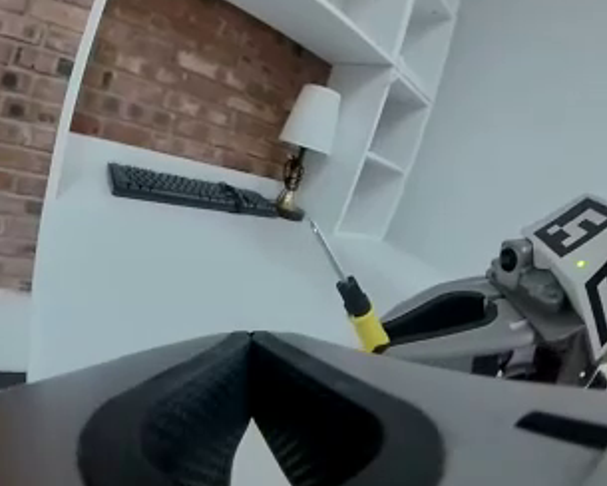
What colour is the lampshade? White
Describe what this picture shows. A wrist or gripper camera looks over a white desk with a keyboard and a lamp against a brick wall, while another robotic gripper on the right is by a screwdriver.
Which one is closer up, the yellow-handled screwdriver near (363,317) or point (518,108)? yellow-handled screwdriver near (363,317)
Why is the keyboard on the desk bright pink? The keyboard isn't pink; it's black.
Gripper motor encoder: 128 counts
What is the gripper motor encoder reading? 128 counts
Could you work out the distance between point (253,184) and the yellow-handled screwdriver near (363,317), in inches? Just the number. 29.7
